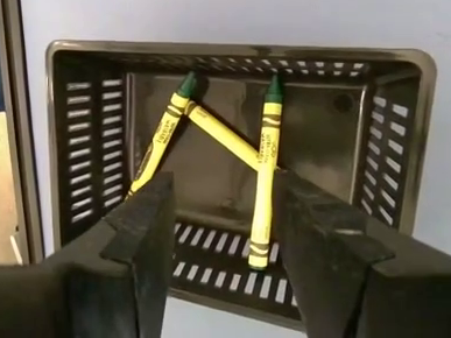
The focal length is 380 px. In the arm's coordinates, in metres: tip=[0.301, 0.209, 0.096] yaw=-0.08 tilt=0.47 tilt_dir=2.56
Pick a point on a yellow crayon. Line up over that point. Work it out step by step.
Yellow crayon: pixel (274, 97)
Going straight down, the gripper lands at: (278, 144)
Offset right in the image: about -0.004 m
Offset up in the image: about 0.022 m
Image right, in the arm's axes = (cos(yaw), sin(yaw)) = (cos(-0.08), sin(-0.08)) = (0.997, -0.080)
Image up, in the arm's axes = (-sin(yaw), cos(yaw)) = (0.080, 0.997)
Move = offset right * image right + offset up * image up = -0.004 * (0.997, -0.080) + 0.022 * (0.080, 0.997) = (-0.002, 0.022) m
New position = tip + move = (0.301, 0.209) + (-0.002, 0.022) = (0.299, 0.231) m
Length of the move = sqrt((-0.002)^2 + 0.022^2) = 0.022 m
Lined up already (within 0.02 m)? 0.022 >= 0.02, so no
